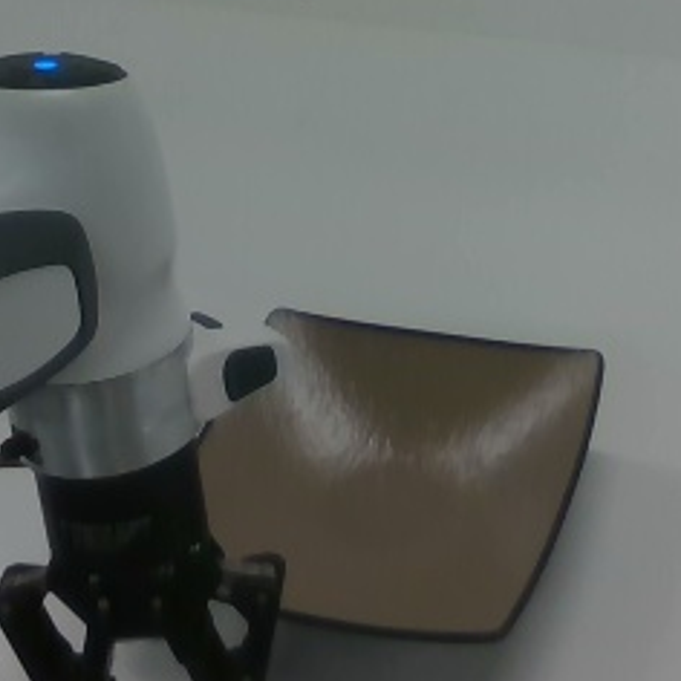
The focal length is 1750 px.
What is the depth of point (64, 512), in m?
0.775
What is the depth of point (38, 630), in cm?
83.2
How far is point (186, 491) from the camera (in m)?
0.785
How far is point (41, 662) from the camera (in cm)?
83.1
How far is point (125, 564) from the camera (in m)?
0.776
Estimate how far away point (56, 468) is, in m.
0.757
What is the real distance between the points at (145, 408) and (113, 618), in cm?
13.1
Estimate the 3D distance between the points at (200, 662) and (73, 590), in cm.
6.8
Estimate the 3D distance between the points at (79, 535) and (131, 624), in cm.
7.1
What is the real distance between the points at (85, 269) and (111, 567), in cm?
15.4
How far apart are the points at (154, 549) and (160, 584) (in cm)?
3.9
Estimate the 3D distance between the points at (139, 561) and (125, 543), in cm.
1.1
